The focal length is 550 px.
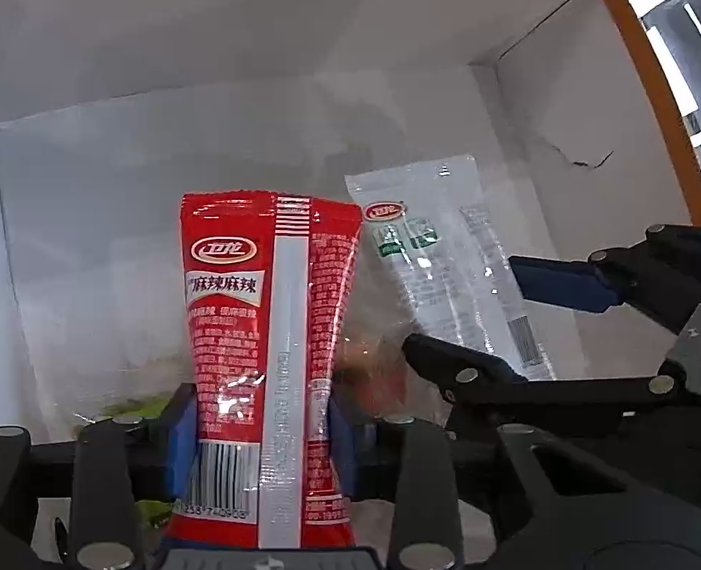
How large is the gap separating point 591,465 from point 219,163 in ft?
0.69

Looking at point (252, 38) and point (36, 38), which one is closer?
point (36, 38)

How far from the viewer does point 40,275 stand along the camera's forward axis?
0.20 metres

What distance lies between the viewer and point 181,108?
9.42 inches

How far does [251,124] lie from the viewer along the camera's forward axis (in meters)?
0.25

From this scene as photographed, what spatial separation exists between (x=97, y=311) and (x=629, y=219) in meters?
0.27

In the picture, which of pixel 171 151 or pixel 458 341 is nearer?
pixel 458 341

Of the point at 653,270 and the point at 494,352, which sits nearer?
the point at 653,270

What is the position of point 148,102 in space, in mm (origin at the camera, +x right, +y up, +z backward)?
(-93, 86, -233)

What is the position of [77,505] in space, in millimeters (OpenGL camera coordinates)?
(-38, -32, -66)

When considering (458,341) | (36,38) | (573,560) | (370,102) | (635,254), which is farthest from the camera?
(370,102)

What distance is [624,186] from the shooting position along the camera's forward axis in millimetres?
263

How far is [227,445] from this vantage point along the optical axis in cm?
13.4

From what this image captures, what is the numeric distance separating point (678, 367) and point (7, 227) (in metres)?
0.25

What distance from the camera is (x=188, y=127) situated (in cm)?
24.0

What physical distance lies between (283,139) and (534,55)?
15.8 cm

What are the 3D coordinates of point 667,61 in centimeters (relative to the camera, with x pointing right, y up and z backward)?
(116.4, 76.7, -159.8)

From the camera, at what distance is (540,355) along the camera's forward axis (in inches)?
8.36

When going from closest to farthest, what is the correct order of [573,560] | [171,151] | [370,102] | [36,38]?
1. [573,560]
2. [36,38]
3. [171,151]
4. [370,102]

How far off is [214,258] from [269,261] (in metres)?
0.02

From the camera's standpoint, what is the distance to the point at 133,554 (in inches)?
2.30

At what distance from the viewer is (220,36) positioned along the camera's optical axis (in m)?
0.20

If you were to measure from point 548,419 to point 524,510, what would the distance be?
66mm
